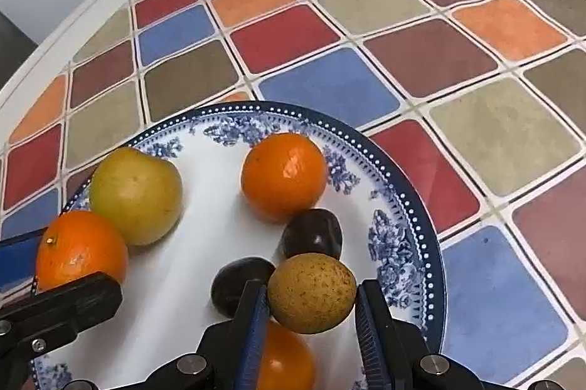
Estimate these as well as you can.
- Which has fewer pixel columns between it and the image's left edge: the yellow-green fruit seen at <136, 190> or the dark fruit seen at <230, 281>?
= the yellow-green fruit
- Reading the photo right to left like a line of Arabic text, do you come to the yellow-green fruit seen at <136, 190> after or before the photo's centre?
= after
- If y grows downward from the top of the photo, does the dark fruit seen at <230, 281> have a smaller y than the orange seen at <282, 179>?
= no
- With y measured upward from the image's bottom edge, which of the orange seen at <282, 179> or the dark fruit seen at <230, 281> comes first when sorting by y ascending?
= the dark fruit
